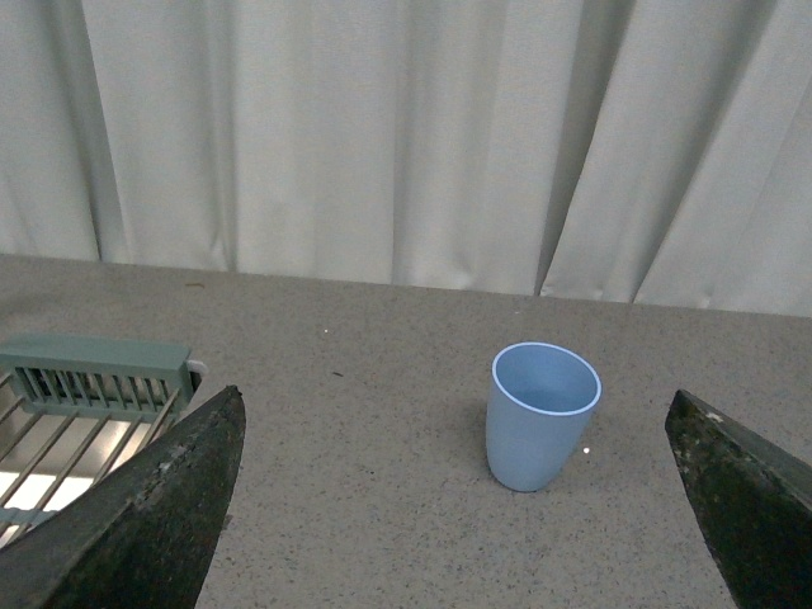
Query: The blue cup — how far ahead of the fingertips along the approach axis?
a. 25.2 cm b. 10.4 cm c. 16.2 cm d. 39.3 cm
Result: a
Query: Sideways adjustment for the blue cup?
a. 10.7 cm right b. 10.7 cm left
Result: a
